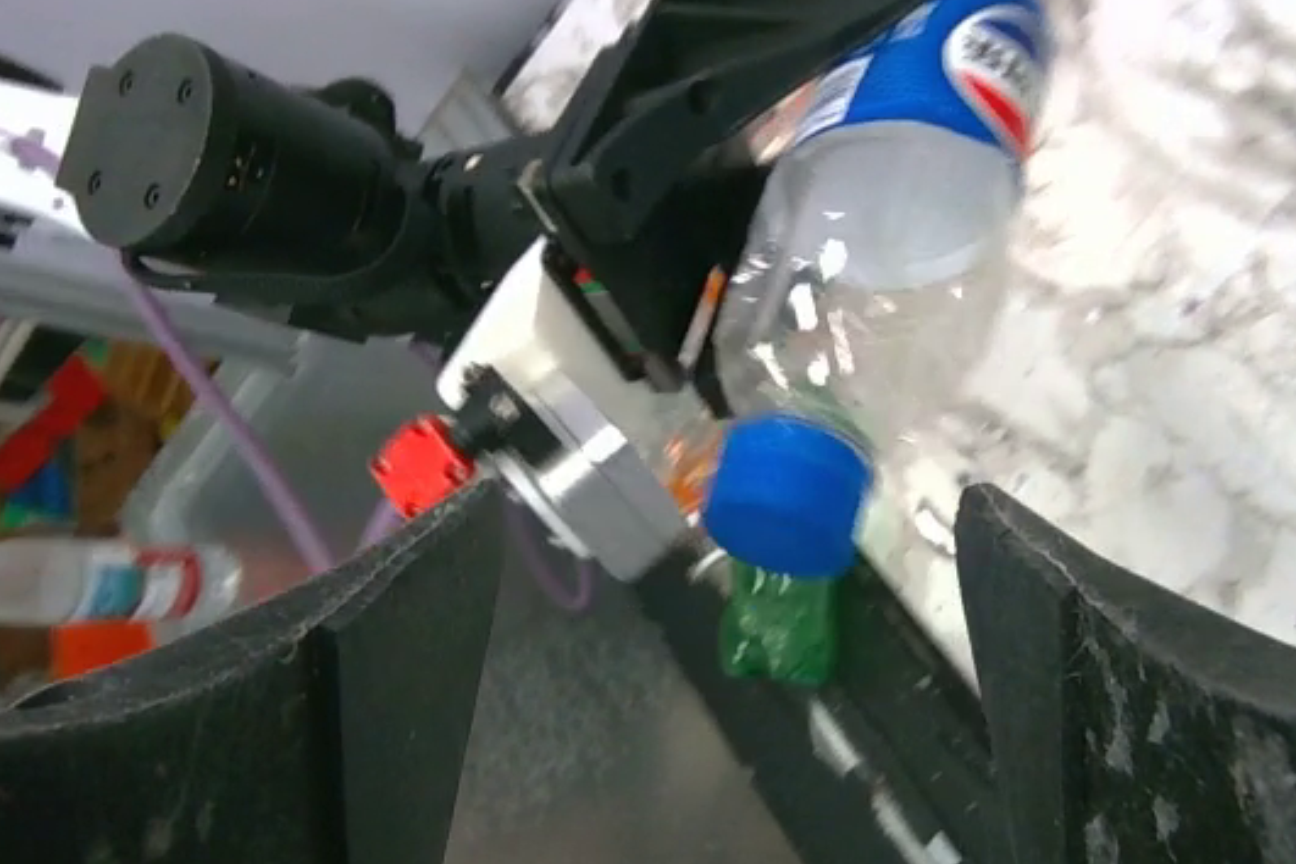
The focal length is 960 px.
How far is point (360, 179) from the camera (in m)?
0.270
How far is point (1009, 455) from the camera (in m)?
0.500
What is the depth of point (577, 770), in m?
0.604
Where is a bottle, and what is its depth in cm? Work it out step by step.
Pixel: (32, 579)
Opposite edges: (107, 617), (109, 539)
Size in the image = √((109 - 107)² + (617 - 539)²) = 78 px
Actual size ≈ 6.2 cm
Distance = focal length × actual size / size in the image = 960 × 6.2 / 78 = 76.3 cm
